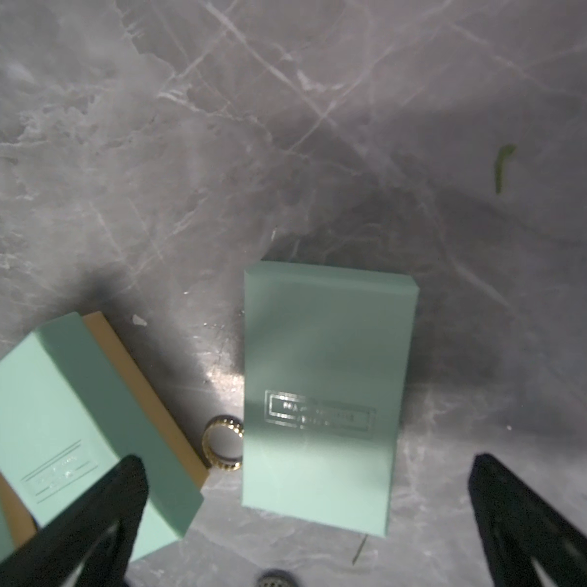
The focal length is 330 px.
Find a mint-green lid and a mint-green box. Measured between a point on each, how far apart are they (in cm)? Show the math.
Mint-green lid: pixel (328, 319), depth ≈ 9.7 cm
Mint-green box: pixel (54, 417), depth ≈ 10.9 cm
Offset across the image ≈ 9.5 cm
Depth offset = 10.9 − 9.7 = 1.2 cm
Distance = √(offset across the image² + depth offset²) = √(9.5² + 1.2²) = 9.6 cm
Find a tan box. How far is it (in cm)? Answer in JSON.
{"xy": [21, 524], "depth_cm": 15.5}
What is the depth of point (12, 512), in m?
0.152
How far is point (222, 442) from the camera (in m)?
0.133
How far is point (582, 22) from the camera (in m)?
0.086
